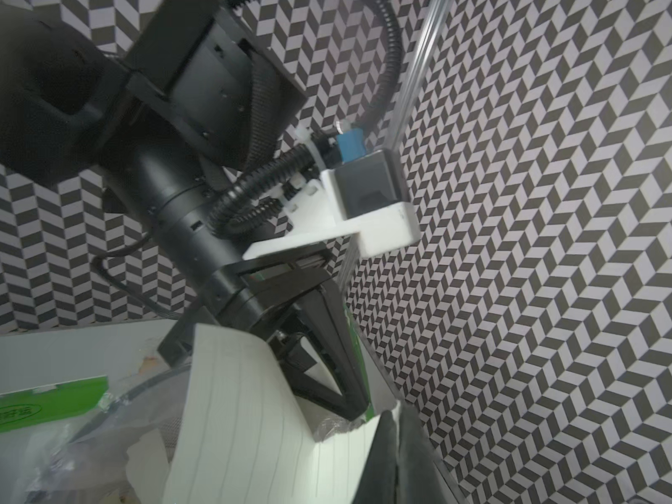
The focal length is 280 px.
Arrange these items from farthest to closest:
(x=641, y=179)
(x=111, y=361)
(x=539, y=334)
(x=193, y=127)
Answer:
1. (x=111, y=361)
2. (x=539, y=334)
3. (x=641, y=179)
4. (x=193, y=127)

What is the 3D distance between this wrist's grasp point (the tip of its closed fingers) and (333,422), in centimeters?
10.2

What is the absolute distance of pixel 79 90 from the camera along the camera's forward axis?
159 mm

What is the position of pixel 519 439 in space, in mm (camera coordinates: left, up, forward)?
(-301, -286, 416)

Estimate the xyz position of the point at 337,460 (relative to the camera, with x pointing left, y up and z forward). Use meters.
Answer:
(-0.001, -0.051, 0.073)

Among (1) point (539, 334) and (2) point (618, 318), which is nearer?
(2) point (618, 318)

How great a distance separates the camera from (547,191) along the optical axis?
16.06 inches

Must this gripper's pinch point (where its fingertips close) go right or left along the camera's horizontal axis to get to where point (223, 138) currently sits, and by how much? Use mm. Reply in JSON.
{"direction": "left", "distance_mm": 76}

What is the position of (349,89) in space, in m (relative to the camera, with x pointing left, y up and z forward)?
(-0.036, 0.330, 0.625)

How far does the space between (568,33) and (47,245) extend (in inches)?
36.08

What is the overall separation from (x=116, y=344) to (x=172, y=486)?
64.1 cm

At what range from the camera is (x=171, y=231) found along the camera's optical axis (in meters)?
0.162

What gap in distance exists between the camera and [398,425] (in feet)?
0.246

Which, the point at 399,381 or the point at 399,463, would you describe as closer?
the point at 399,463

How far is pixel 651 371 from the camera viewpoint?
0.295 m

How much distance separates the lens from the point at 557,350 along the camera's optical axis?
38.1 centimetres

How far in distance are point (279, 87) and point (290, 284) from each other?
0.099 metres

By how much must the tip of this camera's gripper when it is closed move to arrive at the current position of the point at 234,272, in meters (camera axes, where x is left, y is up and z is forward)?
(0.066, 0.044, 0.053)

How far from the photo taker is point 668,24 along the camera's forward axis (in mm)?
308

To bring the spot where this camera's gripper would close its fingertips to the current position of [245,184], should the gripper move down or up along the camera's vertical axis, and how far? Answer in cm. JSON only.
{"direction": "up", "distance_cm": 8.4}

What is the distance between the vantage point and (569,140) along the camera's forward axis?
0.387 metres

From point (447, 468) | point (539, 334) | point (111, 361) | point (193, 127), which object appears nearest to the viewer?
point (447, 468)

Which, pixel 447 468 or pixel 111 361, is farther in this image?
pixel 111 361

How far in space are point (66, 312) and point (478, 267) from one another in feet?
2.632

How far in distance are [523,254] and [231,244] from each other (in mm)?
459

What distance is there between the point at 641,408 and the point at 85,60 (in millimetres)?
593

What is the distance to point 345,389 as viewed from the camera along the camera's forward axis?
0.166 meters
